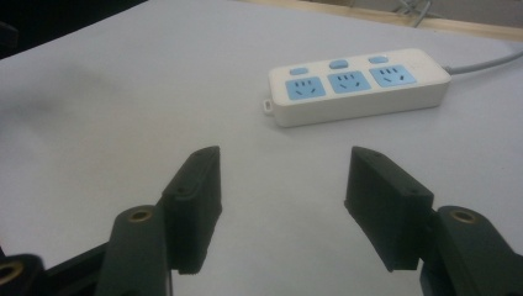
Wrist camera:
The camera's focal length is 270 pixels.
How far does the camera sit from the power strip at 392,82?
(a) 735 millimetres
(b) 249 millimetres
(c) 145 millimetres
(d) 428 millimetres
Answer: b
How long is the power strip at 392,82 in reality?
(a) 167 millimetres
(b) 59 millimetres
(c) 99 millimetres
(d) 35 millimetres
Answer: a
